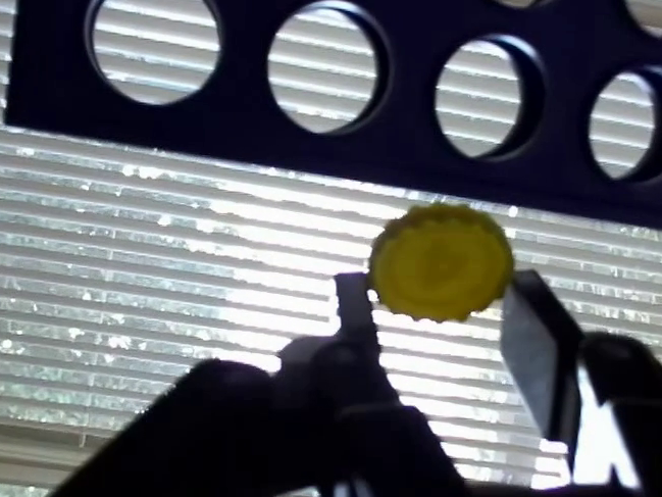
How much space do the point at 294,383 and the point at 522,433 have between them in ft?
2.509

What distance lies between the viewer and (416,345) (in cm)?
80.1

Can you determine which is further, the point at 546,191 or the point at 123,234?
the point at 123,234

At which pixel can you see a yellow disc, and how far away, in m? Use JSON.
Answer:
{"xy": [442, 263], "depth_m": 0.164}

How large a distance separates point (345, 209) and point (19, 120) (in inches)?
24.62

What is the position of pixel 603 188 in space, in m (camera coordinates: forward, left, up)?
(0.169, -0.061, 0.014)

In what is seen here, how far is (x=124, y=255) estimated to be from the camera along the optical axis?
0.744 meters

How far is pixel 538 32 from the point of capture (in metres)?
0.159

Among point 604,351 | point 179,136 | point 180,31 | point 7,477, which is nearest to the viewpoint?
point 604,351

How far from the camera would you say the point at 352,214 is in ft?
2.510

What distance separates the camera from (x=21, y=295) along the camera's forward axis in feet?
2.423

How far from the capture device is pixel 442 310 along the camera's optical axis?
16.7 cm

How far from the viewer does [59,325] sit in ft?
2.458

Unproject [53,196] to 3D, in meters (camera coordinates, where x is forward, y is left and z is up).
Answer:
(0.724, 0.272, 0.051)

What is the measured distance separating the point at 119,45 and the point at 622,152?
0.518 m

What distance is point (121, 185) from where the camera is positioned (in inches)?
28.75

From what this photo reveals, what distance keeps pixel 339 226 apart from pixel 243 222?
0.321ft

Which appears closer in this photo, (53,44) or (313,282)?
(53,44)
